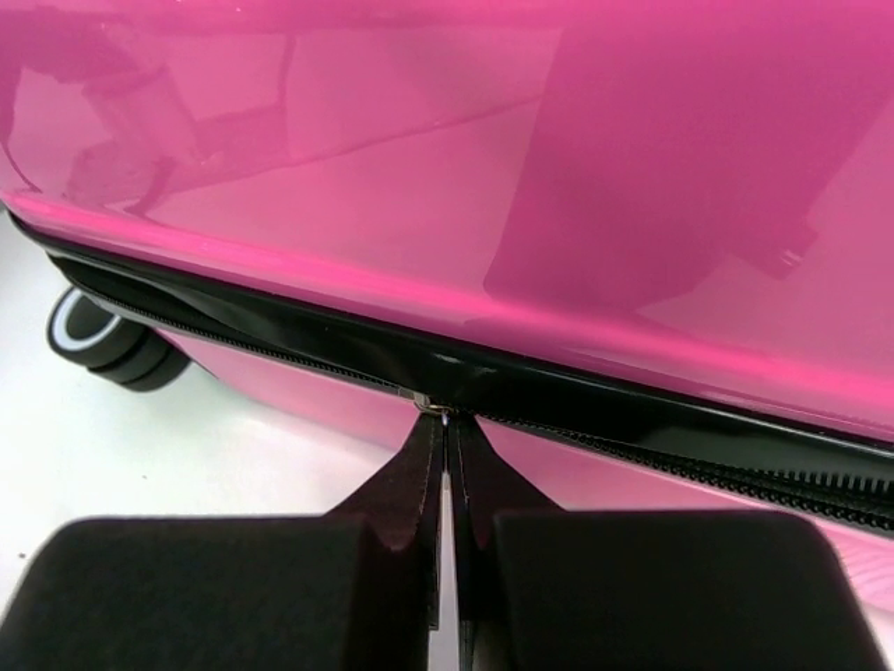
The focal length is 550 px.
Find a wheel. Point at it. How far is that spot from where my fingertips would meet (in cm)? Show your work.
Where the fingertips would meet: at (446, 422), depth ≈ 14.9 cm
Wheel: at (119, 350), depth ≈ 27.9 cm
Ahead = object depth - fingertip depth = 27.9 - 14.9 = 13.0 cm
Right of the fingertips ≈ -17.0 cm
Down from the fingertips ≈ -1.8 cm
Straight-line distance = sqrt(ahead^2 + right^2 + down^2) = sqrt(13.0^2 + (-17.0)^2 + (-1.8)^2) = 21.5 cm
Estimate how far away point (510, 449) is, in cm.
16.6
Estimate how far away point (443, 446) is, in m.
0.12
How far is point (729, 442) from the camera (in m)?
0.11
